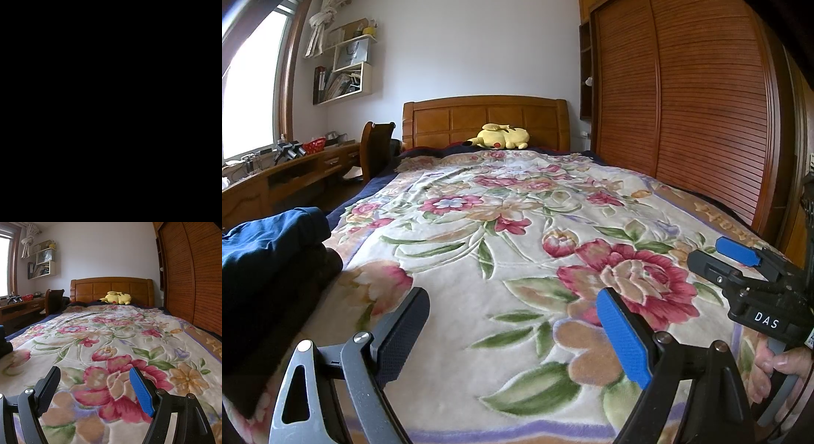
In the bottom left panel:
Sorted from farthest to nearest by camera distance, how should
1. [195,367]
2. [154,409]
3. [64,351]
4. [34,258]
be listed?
[34,258] > [64,351] > [195,367] > [154,409]

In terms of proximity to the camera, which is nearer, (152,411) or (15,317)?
(152,411)

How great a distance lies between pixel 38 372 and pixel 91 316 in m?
0.955

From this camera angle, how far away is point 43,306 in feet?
5.693

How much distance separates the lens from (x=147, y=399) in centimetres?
7.7

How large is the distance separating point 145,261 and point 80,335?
1.774 m

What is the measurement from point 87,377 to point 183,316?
1228 millimetres

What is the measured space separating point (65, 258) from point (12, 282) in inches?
41.10

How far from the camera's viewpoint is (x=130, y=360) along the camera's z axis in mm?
449

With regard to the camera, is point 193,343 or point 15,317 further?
point 15,317

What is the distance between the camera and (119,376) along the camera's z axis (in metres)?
0.365

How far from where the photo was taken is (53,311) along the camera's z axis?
141.7 cm

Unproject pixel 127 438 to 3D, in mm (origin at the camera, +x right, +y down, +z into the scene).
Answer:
(42, 208, 166)

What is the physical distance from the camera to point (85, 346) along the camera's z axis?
56.2cm

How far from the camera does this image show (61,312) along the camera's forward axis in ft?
4.805

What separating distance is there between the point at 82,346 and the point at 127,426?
1.406 feet

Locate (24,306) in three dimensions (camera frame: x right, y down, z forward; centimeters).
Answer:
(-120.3, -40.8, 132.3)

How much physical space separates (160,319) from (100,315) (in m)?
0.619

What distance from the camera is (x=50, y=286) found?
1.941 metres

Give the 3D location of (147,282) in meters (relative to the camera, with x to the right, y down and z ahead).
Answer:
(0.619, -0.847, 1.786)

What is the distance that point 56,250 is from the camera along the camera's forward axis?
165.3cm

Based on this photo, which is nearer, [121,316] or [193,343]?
[193,343]

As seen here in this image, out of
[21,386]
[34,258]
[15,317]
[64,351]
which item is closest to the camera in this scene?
[21,386]
